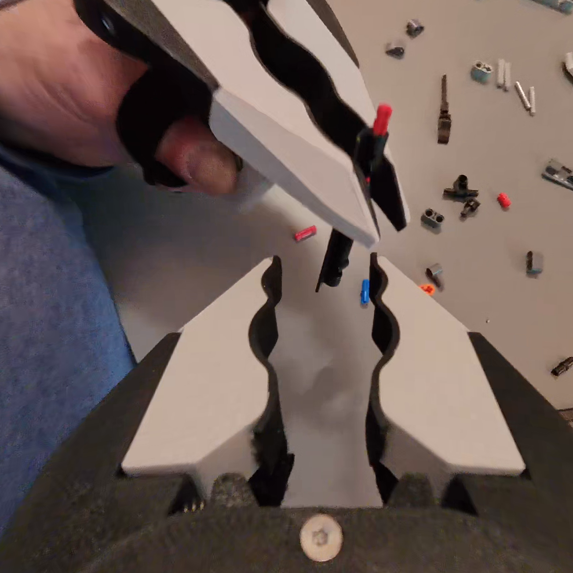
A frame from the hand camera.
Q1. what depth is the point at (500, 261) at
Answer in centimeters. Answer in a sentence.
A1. The distance from the camera to the point at (500, 261) is 22.8 cm.

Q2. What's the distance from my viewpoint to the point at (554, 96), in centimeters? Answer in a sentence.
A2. In this image, the depth of the point at (554, 96) is roughly 25.8 cm.

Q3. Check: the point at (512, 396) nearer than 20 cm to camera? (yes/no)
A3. yes

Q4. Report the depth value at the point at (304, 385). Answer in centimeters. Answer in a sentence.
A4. From the viewpoint of this photo, the point at (304, 385) is 21.6 cm away.

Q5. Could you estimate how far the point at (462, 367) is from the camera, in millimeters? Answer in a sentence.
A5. The point at (462, 367) has a depth from the camera of 78 mm.

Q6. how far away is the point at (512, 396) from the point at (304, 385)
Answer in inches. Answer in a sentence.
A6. From the point at (304, 385) to the point at (512, 396) it is 6.1 in.

